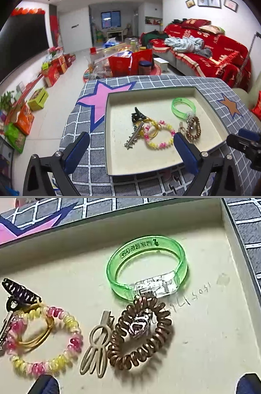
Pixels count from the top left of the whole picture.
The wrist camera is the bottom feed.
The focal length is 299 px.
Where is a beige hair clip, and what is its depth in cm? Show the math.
Position in the image: (96, 353)
Edges: (91, 373), (104, 311)
Apparent span = √((104 - 91)² + (373 - 311)²) = 63 px
Real span ≈ 5.3 cm
Depth = focal length × real span / apparent span = 299 × 5.3 / 63 = 25.2 cm
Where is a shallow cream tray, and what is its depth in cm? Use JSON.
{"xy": [251, 282], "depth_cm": 21.4}
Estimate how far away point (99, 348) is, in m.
0.235
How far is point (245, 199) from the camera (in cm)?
32.2
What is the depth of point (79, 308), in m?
0.272
